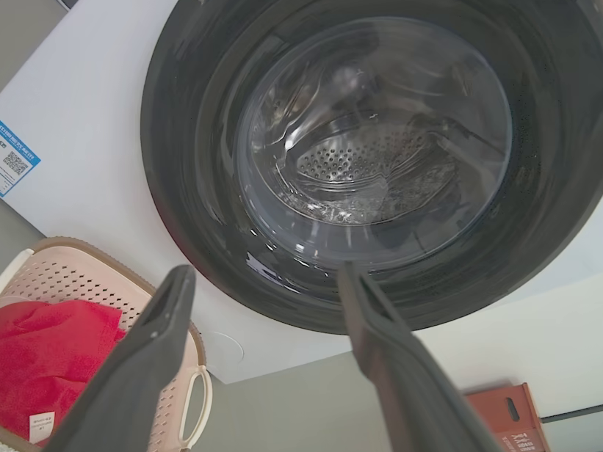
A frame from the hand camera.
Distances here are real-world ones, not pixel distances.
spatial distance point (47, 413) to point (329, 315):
38.0 cm.
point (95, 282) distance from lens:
49.9 cm.
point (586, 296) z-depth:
139.9 cm.
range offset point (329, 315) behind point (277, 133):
7.8 cm.
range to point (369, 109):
43.2 cm.
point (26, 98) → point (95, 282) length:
25.6 cm.
